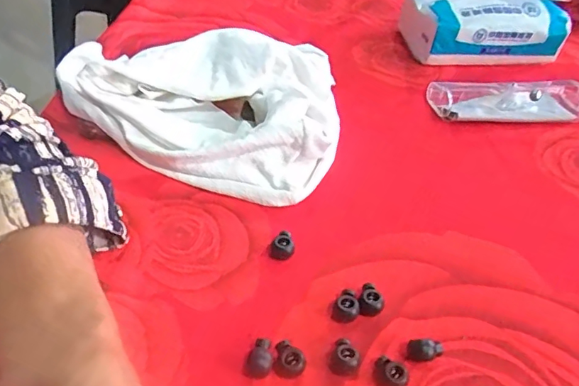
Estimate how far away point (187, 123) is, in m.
0.378
